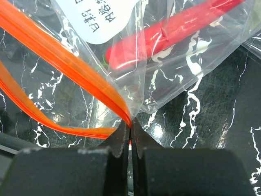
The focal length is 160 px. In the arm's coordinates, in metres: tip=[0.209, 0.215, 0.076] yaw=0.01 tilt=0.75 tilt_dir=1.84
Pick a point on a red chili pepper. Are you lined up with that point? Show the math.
Red chili pepper: pixel (171, 33)
Going straight down, the gripper lands at: (142, 106)
Error right in the picture ≈ 0.035 m
Error up in the picture ≈ 0.090 m
Picture right, in the arm's axes = (cos(yaw), sin(yaw)) = (cos(0.01), sin(0.01)) = (1.000, 0.010)
Picture up, in the arm's axes = (-sin(yaw), cos(yaw)) = (-0.010, 1.000)
Move = error right × picture right + error up × picture up = 0.035 × (1.000, 0.010) + 0.090 × (-0.010, 1.000) = (0.034, 0.090) m
Goal = tip + move = (0.209, 0.215) + (0.034, 0.090) = (0.243, 0.305) m
Length of the move = √(0.034² + 0.090²) = 0.096 m
Lined up (within 0.02 m)? 0.096 ≥ 0.02, so no
